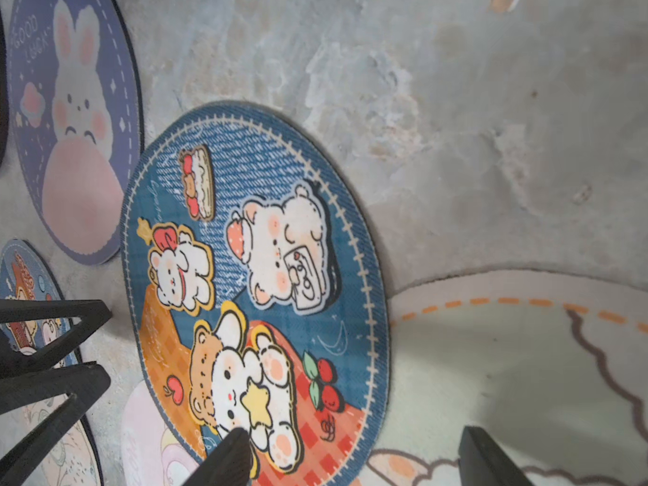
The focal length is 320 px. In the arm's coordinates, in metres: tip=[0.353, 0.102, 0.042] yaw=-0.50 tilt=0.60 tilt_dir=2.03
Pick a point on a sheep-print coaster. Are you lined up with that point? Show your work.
Sheep-print coaster: pixel (253, 271)
Going straight down, the gripper lands at: (394, 390)
Gap right in the image ≈ -0.071 m
Gap up in the image ≈ 0.036 m
Image right, in the arm's axes = (cos(yaw), sin(yaw)) = (cos(-0.50), sin(-0.50)) = (0.878, -0.479)
Image up, in the arm's axes = (-sin(yaw), cos(yaw)) = (0.479, 0.878)
Move = gap right · image right + gap up · image up = -0.071 · (0.878, -0.479) + 0.036 · (0.479, 0.878) = (-0.045, 0.066) m
New position = tip + move = (0.353, 0.102) + (-0.045, 0.066) = (0.308, 0.168) m
Distance to move = √((-0.045)² + 0.066²) = 0.080 m
Lined up (within 0.02 m)? 0.080 ≥ 0.02, so no
